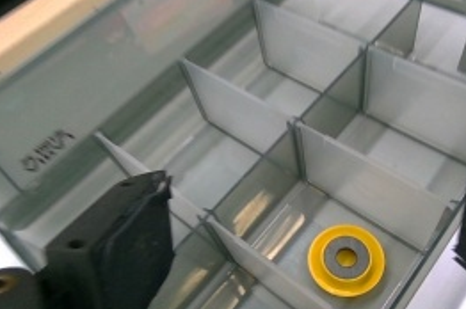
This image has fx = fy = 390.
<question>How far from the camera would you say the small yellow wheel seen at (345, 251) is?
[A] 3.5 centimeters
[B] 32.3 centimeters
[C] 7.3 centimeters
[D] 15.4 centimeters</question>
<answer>D</answer>
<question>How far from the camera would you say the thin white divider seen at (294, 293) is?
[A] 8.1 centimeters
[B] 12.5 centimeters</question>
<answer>B</answer>
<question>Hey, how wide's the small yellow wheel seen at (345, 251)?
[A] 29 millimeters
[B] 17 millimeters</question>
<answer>A</answer>
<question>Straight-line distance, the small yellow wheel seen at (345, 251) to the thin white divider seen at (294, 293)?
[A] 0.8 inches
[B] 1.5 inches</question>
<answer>B</answer>
